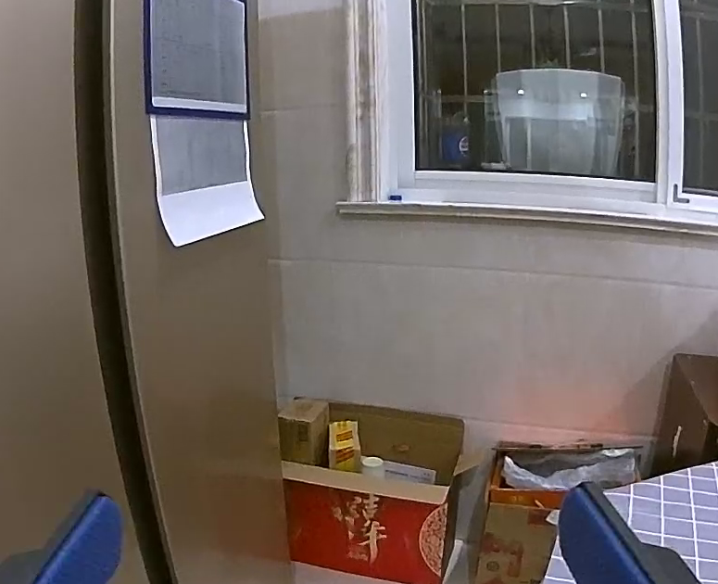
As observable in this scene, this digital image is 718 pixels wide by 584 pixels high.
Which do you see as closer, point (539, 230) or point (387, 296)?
point (539, 230)

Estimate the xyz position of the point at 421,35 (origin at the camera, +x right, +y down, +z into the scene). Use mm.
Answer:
(169, -681, 1401)

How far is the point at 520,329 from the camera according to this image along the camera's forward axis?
133.8 centimetres

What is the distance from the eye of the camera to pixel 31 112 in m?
0.479

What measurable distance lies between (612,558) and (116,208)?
2.138 feet

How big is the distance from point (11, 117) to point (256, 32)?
59.9 centimetres

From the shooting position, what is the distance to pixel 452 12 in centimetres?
136.1

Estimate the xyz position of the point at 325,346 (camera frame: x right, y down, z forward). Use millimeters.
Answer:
(-88, 143, 1508)

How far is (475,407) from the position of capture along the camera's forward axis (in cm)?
141.6

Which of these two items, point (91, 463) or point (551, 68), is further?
point (551, 68)

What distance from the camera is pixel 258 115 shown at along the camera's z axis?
0.991 meters

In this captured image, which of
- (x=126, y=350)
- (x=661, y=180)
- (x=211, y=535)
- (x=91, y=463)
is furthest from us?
(x=661, y=180)

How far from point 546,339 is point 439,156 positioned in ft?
1.794

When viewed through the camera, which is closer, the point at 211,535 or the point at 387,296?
the point at 211,535

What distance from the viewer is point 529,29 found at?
51.87 inches

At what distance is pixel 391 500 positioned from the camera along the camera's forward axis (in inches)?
51.12

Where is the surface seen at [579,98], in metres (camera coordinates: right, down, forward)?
(0.562, -0.500, 1.326)

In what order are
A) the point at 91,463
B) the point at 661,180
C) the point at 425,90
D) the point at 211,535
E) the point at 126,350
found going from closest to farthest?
the point at 91,463 < the point at 126,350 < the point at 211,535 < the point at 661,180 < the point at 425,90

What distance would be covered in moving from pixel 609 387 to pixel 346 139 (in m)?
0.882

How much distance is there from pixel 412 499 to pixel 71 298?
903 mm

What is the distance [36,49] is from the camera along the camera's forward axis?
1.544ft

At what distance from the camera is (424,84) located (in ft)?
4.707

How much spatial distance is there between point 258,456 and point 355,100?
32.92 inches
